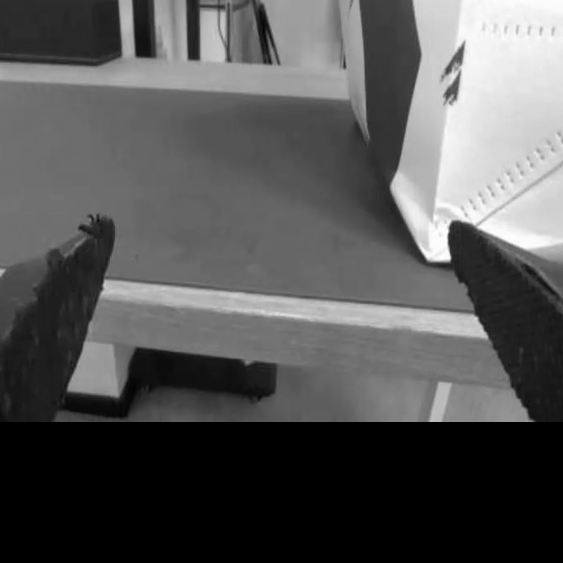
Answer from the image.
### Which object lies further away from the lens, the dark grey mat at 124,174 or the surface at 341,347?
dark grey mat at 124,174

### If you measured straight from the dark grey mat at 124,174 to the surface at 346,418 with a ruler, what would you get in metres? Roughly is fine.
1.02

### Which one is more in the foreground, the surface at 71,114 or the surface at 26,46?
surface at 71,114

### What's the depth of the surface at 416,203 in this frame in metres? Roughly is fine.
0.25

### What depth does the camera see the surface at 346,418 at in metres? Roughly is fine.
1.18

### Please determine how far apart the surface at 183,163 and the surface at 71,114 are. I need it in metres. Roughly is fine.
0.19

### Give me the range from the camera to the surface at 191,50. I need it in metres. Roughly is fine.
1.51

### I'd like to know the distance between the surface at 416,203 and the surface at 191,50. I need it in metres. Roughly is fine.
1.40

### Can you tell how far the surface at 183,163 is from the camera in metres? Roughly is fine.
0.36

